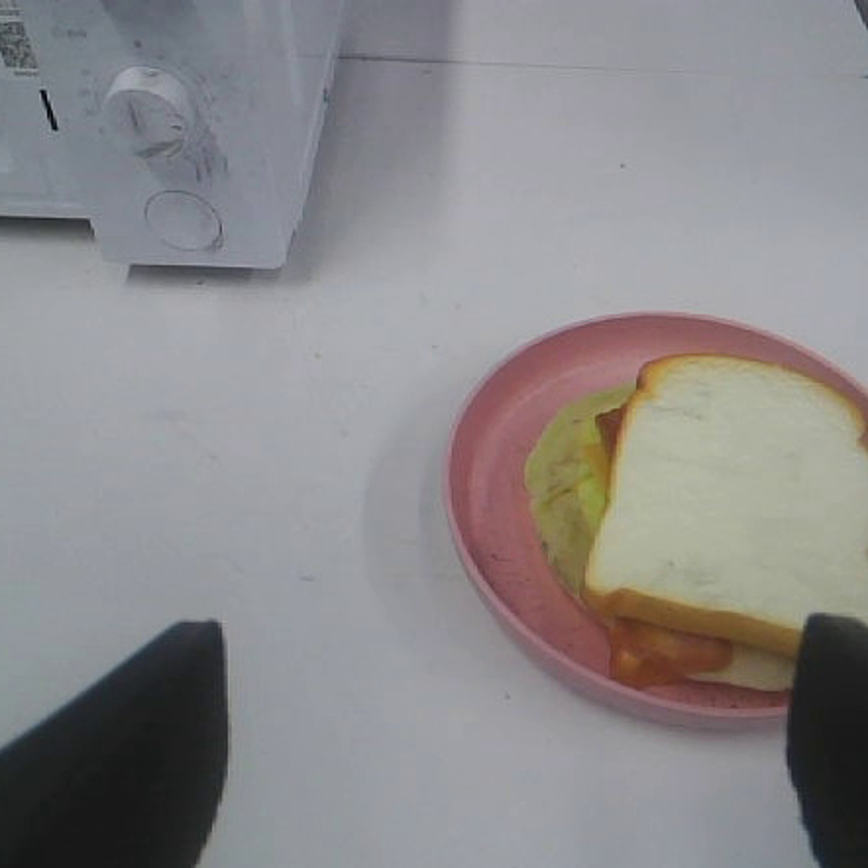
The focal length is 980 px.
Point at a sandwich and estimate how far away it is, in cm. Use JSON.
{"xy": [704, 491], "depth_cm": 38.6}
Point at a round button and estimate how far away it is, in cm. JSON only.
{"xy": [181, 217], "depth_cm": 48.8}
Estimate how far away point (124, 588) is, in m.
0.407
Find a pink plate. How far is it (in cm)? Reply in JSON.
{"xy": [574, 362], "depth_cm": 48.2}
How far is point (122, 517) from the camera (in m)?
0.430
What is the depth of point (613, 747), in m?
0.371
